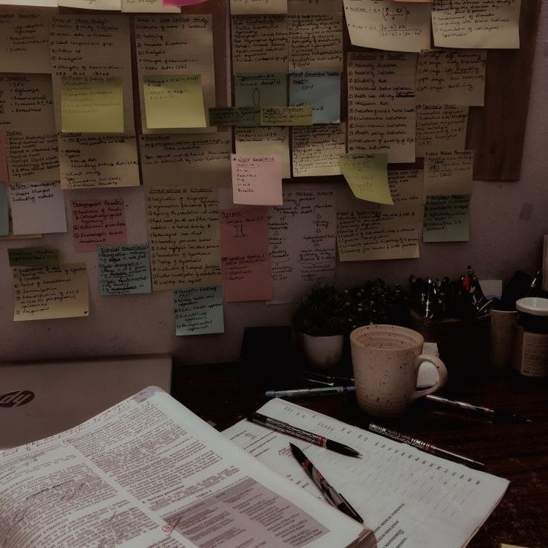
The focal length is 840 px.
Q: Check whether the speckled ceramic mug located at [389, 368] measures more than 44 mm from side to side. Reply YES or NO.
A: YES
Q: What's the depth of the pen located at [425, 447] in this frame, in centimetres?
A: Around 92 cm
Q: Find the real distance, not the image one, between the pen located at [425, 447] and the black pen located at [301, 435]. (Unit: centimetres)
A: Around 14 cm
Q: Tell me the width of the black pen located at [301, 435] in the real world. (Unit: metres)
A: Around 0.01 m
